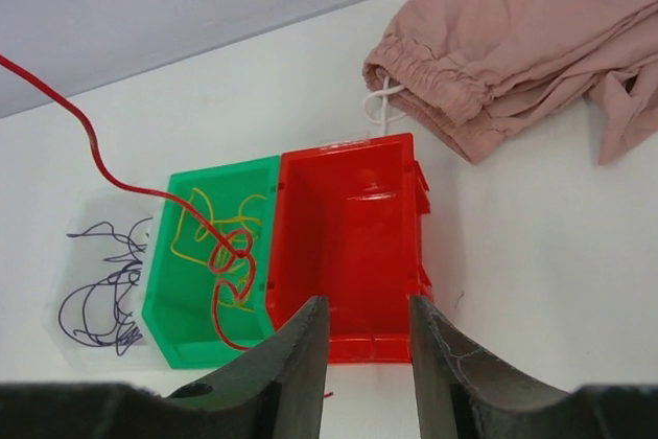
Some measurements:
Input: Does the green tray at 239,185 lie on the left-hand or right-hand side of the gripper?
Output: Easy: left.
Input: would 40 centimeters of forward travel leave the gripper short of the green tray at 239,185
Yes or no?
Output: no
